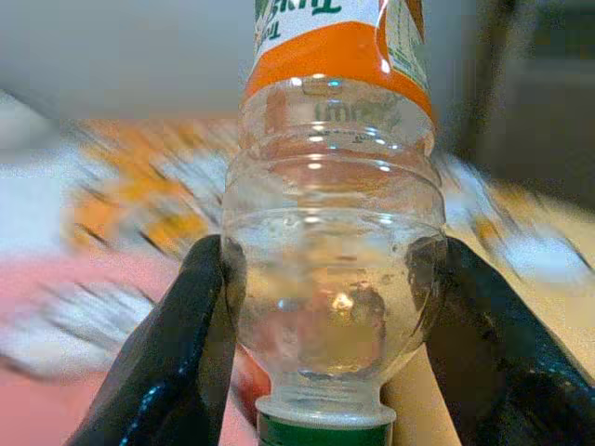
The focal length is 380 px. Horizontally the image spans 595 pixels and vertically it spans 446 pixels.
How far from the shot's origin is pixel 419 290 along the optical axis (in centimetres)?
8.1

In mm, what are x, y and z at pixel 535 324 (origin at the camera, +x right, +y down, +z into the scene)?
(40, 17, 64)

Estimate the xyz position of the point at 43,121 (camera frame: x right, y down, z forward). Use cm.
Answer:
(-64.3, -25.4, 95.7)

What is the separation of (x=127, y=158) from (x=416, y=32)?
83.2cm

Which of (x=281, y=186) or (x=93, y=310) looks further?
(x=93, y=310)

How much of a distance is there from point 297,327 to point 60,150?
936 mm

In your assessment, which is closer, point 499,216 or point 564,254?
point 564,254

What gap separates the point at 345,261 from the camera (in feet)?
0.254

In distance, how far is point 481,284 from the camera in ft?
0.242

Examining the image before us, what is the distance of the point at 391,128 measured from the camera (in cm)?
8.2

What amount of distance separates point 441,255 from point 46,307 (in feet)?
0.748

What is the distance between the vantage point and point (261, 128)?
87 mm

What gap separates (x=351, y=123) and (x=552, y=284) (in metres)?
0.502

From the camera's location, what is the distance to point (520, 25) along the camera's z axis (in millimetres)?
891

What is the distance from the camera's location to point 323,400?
0.265ft

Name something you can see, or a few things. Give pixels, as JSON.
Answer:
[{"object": "clear plastic bottle", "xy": [334, 233]}]

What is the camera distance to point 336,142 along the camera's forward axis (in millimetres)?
79

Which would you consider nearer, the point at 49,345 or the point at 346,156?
the point at 346,156
